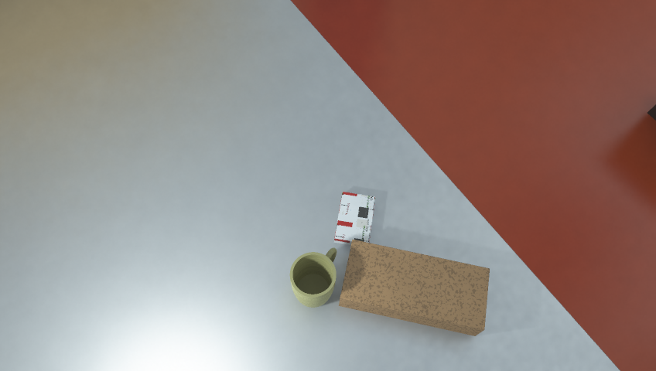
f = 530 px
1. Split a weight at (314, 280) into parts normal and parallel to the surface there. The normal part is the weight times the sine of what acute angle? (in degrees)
90
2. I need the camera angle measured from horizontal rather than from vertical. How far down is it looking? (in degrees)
64
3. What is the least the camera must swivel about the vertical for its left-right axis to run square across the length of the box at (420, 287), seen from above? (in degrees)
81
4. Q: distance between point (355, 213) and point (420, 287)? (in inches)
7.7
